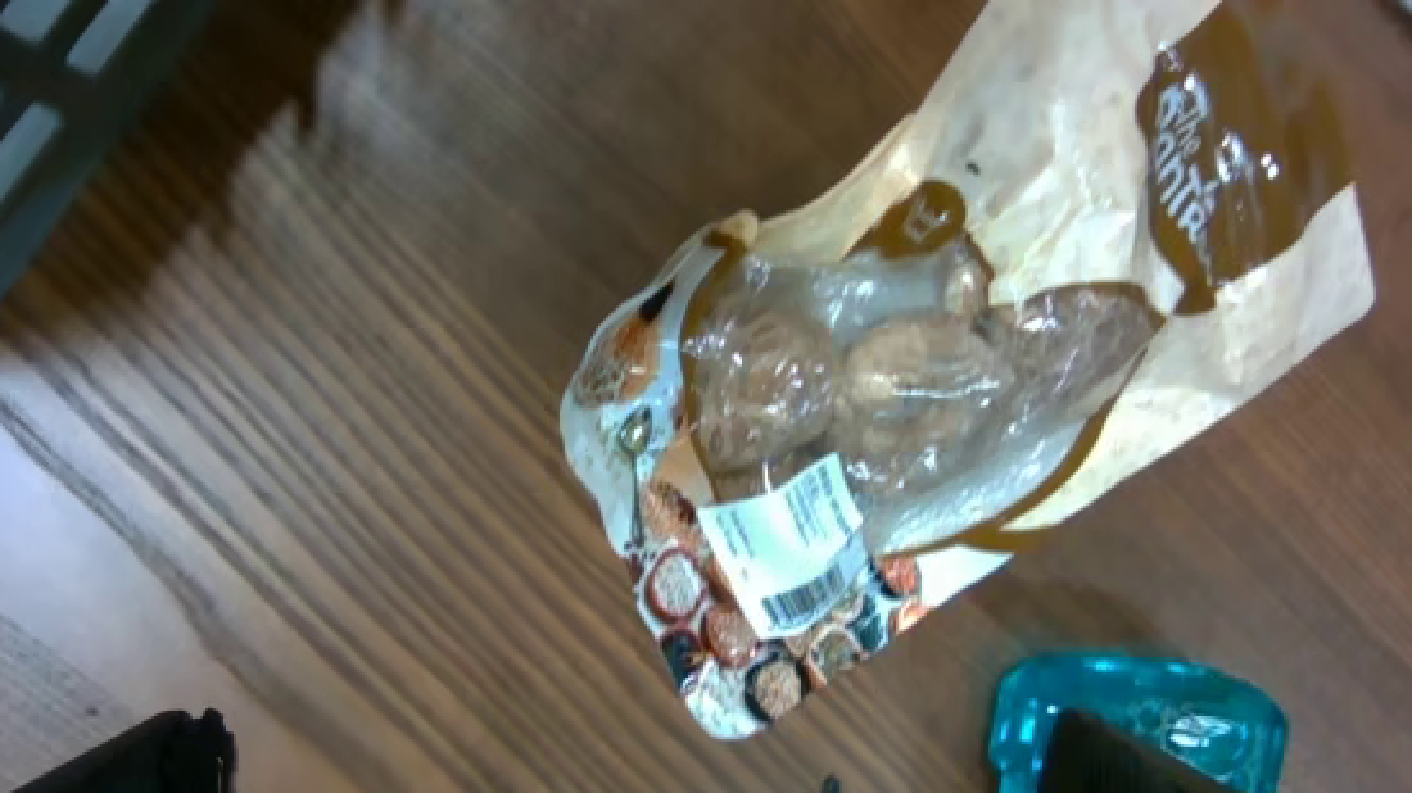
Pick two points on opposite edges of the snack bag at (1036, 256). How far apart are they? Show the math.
Actual span ≈ 21.0 cm
Opposite edges: (614, 543), (1309, 72)
Apparent span = √((1309 − 614)² + (543 − 72)²) = 840 px
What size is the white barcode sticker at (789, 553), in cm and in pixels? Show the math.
Actual span ≈ 3.7 cm
Opposite edges: (729, 578), (859, 525)
Apparent span = √((859 − 729)² + (578 − 525)²) = 140 px
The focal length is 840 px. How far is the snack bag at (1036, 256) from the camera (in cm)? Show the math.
Depth = focal length × actual span / apparent span = 840 × 21.0 / 840 = 21.0 cm
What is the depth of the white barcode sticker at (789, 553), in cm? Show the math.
Depth = focal length × actual span / apparent span = 840 × 3.7 / 140 = 22.2 cm
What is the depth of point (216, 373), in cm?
22.2
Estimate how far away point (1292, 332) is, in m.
0.235
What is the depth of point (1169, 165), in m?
0.202
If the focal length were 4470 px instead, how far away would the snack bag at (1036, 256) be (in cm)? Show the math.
Depth = focal length × actual span / apparent span = 4470 × 21.0 / 840 = 111.8 cm
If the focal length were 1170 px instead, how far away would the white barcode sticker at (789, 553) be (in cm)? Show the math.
Depth = focal length × actual span / apparent span = 1170 × 3.7 / 140 = 30.9 cm
